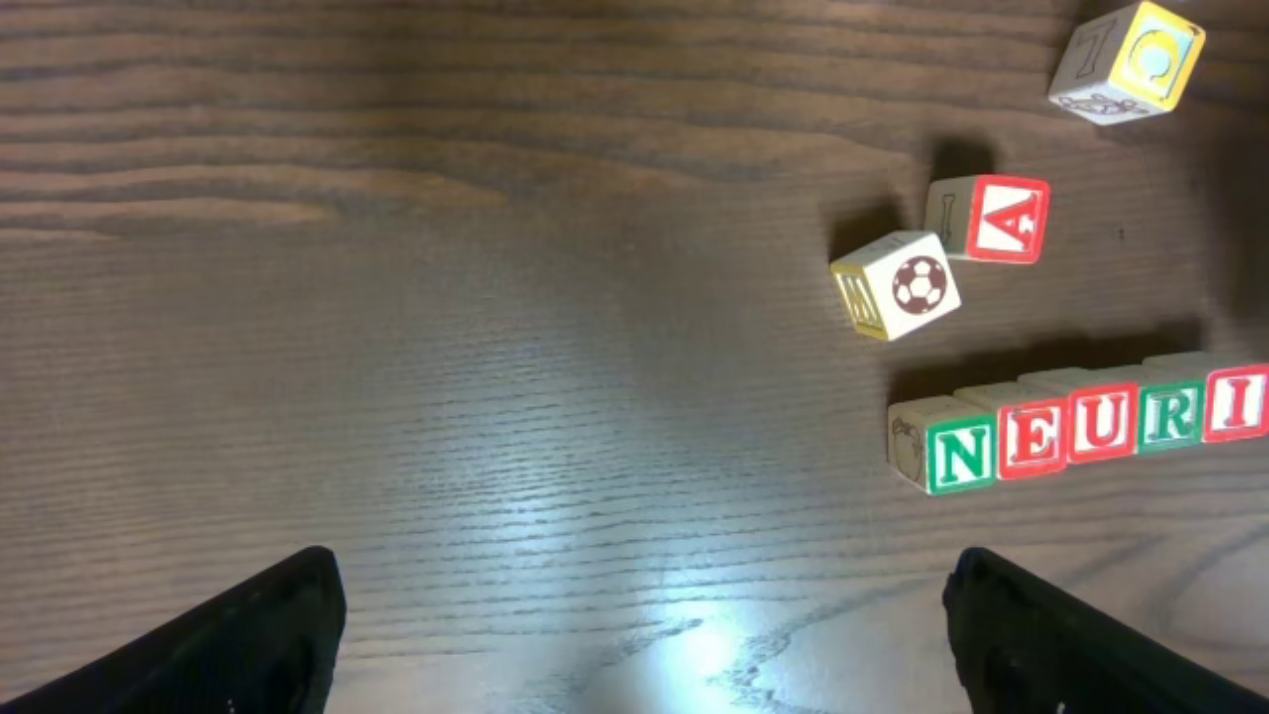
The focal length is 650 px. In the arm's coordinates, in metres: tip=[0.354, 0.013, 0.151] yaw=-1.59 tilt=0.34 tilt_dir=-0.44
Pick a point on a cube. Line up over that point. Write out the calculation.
Cube: pixel (1131, 58)
Spot straight below the gripper: (577, 385)
Offset right in the image: about 0.196 m
Offset up in the image: about 0.122 m
Image right, in the arm's axes = (cos(yaw), sin(yaw)) = (cos(-1.59), sin(-1.59)) = (-0.019, -1.000)
Image up, in the arm's axes = (-sin(yaw), cos(yaw)) = (1.000, -0.019)
Move = offset right * image right + offset up * image up = 0.196 * (-0.019, -1.000) + 0.122 * (1.000, -0.019) = (0.118, -0.198) m
Goal = tip + move = (0.354, 0.013) + (0.118, -0.198) = (0.472, -0.185) m
Distance to move = sqrt(0.118^2 + (-0.198)^2) = 0.230 m
Lined up to begin with (within 0.02 m)? 0.230 >= 0.02, so no
